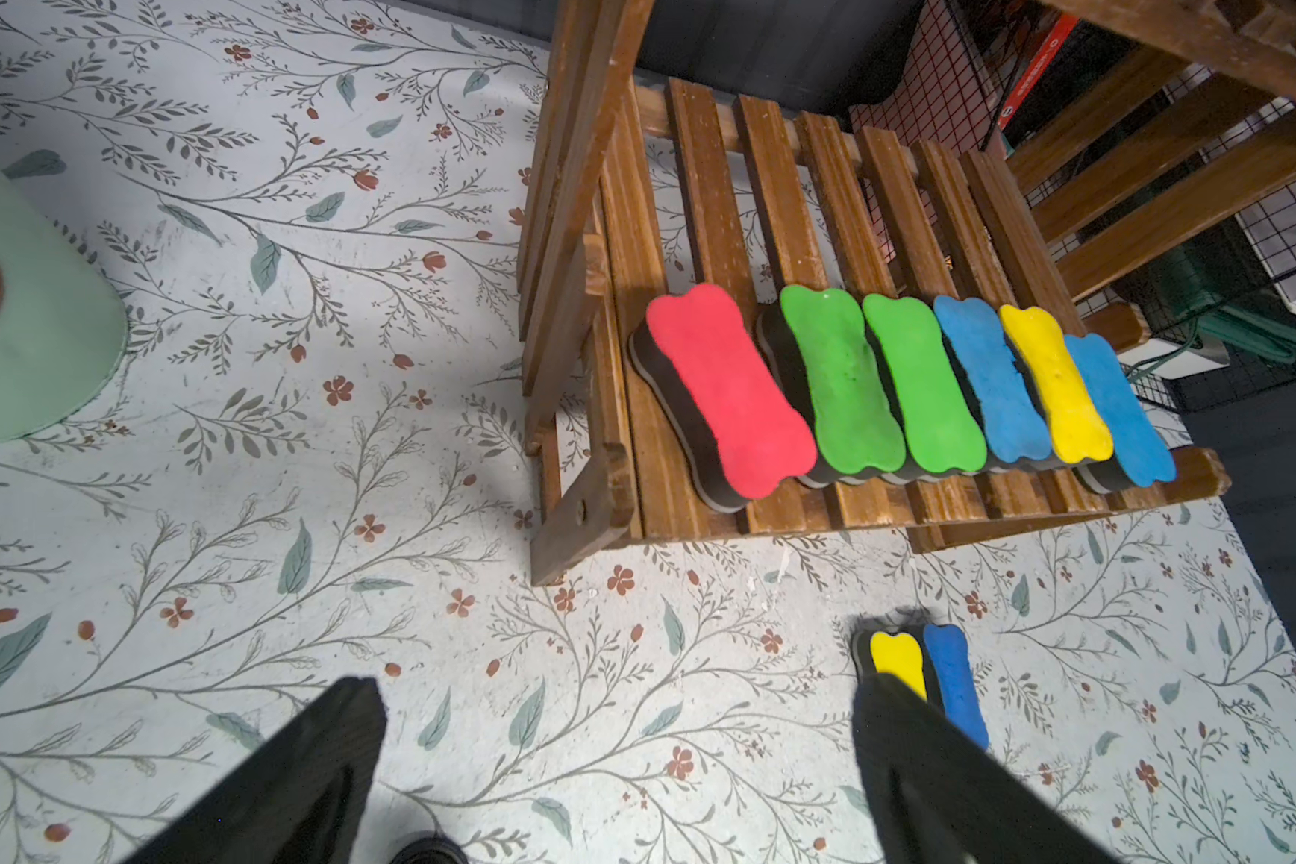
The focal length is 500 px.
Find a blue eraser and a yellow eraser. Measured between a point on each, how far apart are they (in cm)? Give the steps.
Blue eraser: pixel (1015, 430), depth: about 19.6 cm
Yellow eraser: pixel (1080, 433), depth: about 20.8 cm
Offset across the image: about 3.6 cm
Depth offset = 20.8 - 19.6 = 1.2 cm
Total distance = sqrt(offset across the image^2 + depth offset^2) = sqrt(3.6^2 + 1.2^2) = 3.8 cm
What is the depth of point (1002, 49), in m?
0.388
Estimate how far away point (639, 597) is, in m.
0.299
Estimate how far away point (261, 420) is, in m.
0.275
